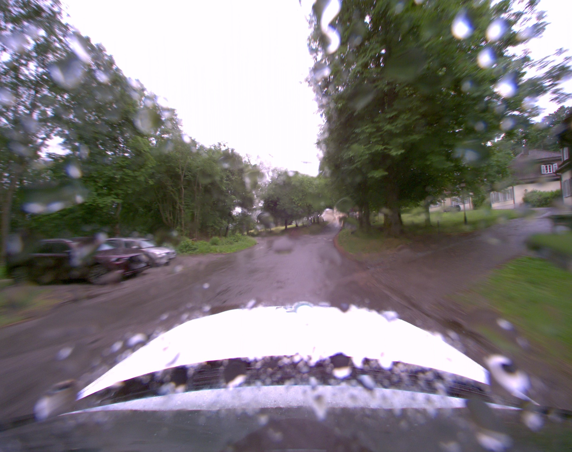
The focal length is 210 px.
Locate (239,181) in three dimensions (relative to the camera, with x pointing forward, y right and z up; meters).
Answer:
(33.23, -7.84, 6.56)

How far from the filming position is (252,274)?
7577 mm

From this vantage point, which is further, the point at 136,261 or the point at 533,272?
the point at 136,261

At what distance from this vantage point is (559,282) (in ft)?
13.4

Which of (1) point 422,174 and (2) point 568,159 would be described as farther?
(1) point 422,174

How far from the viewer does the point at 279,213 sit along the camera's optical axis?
45631 mm

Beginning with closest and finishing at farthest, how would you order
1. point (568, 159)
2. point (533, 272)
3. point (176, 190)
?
point (533, 272), point (568, 159), point (176, 190)

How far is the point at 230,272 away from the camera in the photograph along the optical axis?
8.09 meters

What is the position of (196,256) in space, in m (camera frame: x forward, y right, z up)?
(16.30, -7.15, -2.39)

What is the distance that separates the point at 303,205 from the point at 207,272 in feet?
145

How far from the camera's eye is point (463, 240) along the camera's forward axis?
9905 millimetres

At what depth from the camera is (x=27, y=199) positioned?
23.3 metres

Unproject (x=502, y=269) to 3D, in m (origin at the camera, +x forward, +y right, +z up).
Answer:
(5.30, 5.27, -1.09)

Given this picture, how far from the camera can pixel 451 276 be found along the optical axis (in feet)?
17.9

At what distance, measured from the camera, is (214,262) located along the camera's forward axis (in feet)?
37.6

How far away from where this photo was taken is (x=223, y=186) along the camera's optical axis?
96.9 feet

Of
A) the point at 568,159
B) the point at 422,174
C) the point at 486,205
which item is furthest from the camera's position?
the point at 486,205

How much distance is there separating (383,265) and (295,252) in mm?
6504

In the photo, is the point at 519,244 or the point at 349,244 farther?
the point at 349,244

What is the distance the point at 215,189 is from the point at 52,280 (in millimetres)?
24490

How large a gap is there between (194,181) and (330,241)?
19109 millimetres

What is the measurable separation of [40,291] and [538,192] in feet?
164

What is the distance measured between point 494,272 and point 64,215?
2805cm
